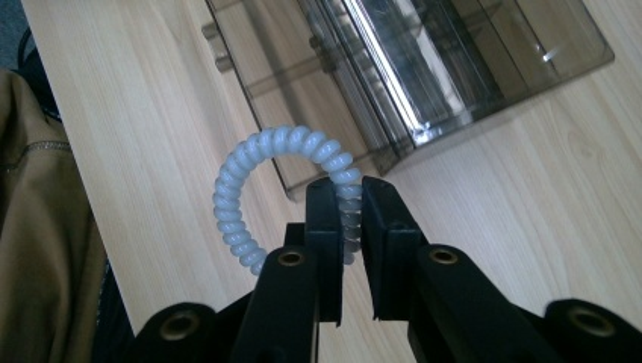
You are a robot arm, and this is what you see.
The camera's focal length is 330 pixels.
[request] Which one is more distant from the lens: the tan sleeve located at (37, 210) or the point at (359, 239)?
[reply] tan sleeve located at (37, 210)
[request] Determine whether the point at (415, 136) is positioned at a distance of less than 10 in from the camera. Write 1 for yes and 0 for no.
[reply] 1
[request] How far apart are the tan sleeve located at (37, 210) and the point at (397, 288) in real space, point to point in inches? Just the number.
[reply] 13.4
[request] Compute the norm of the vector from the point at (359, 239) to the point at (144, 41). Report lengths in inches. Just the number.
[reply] 12.2
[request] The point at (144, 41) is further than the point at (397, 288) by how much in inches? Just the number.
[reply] 9.0
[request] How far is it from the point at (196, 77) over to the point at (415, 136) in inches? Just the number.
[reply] 8.5
